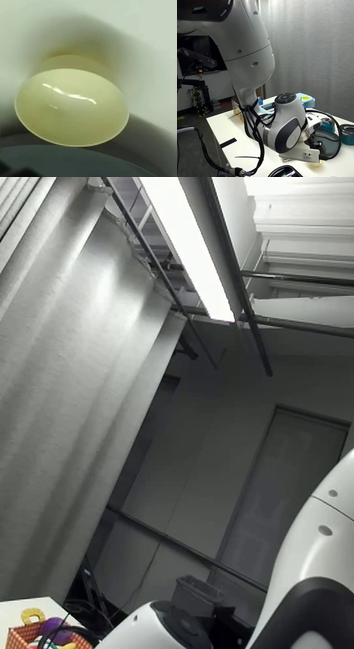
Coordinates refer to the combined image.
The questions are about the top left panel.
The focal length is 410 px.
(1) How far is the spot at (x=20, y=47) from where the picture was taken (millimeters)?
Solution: I'd estimate 311 millimeters.
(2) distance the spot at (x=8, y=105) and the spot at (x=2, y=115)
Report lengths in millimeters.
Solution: 16 millimeters or so.
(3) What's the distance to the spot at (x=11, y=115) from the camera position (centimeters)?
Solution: About 37.0 centimeters.
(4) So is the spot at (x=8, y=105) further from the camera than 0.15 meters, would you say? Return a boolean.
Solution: true
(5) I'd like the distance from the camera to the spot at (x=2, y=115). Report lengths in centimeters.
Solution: Depth: 37.1 centimeters.
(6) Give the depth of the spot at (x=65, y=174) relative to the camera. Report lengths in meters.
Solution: I'd estimate 0.370 meters.
